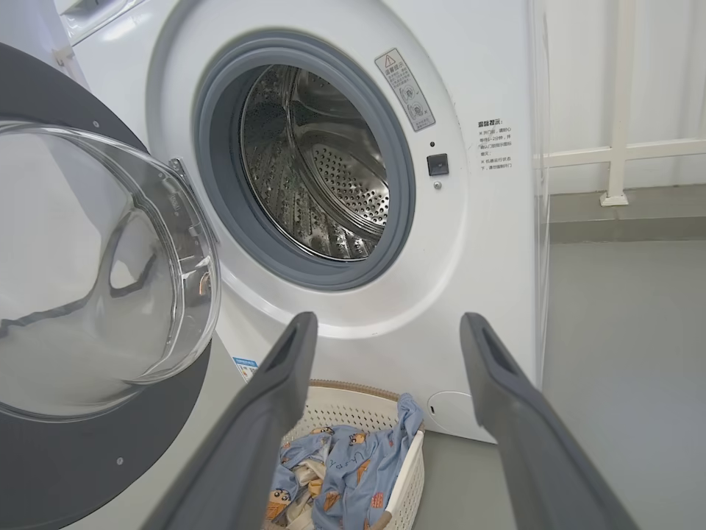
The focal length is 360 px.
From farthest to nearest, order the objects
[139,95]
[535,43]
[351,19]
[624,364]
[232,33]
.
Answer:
[624,364] > [139,95] > [232,33] > [351,19] > [535,43]

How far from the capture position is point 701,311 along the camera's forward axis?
0.655 metres

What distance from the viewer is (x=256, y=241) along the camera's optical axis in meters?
0.541

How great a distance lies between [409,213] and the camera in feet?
1.318

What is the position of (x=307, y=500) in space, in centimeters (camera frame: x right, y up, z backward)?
(-6.3, -33.2, -50.8)

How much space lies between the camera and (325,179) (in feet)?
2.518

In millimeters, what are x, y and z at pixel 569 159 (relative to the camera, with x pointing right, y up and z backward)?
(580, 283, -925)

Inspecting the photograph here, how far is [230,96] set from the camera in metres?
0.457

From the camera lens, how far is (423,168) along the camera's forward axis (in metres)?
0.370

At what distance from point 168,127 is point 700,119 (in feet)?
3.799

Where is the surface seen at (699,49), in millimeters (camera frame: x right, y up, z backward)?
(811, 506, -757)

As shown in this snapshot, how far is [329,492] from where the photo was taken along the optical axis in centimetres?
47.8

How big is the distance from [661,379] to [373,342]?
1.605ft

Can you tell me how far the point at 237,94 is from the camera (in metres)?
0.467

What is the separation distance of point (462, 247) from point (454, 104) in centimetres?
14.3

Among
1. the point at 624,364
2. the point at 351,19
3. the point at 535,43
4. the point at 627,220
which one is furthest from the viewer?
the point at 627,220

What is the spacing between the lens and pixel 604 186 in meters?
0.983

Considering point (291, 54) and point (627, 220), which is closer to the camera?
point (291, 54)

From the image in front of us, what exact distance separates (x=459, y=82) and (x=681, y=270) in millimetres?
844

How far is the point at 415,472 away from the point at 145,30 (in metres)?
0.602

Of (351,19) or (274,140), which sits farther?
(274,140)

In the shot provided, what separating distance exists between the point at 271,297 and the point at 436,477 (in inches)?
14.42

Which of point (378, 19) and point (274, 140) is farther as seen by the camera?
point (274, 140)
